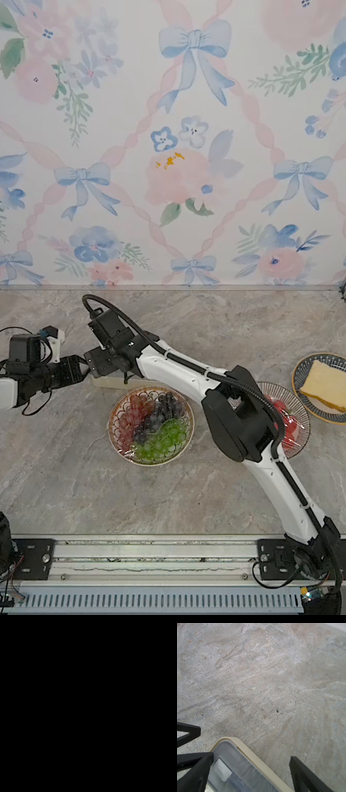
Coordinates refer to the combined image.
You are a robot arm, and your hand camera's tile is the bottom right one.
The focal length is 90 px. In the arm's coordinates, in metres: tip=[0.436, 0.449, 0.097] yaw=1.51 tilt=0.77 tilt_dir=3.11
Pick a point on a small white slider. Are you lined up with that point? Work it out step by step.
Small white slider: at (222, 770)
Where the gripper would land if lowered straight down: (252, 758)
Offset right in the picture: about -0.033 m
Offset up in the picture: about -0.011 m
Picture right, in the arm's axes = (cos(yaw), sin(yaw)) = (cos(1.51), sin(1.51)) = (0.061, 0.998)
Picture up, in the arm's axes = (-sin(yaw), cos(yaw)) = (-0.998, 0.061)
Move = offset right * picture right + offset up * picture up = -0.033 * (0.061, 0.998) + (-0.011) * (-0.998, 0.061) = (0.009, -0.034) m
Target = tip + move = (0.436, 0.449) + (0.009, -0.034) = (0.445, 0.415) m
Length of the move = sqrt(0.009^2 + (-0.034)^2) = 0.035 m
Lined up (within 0.02 m)? 0.035 >= 0.02, so no
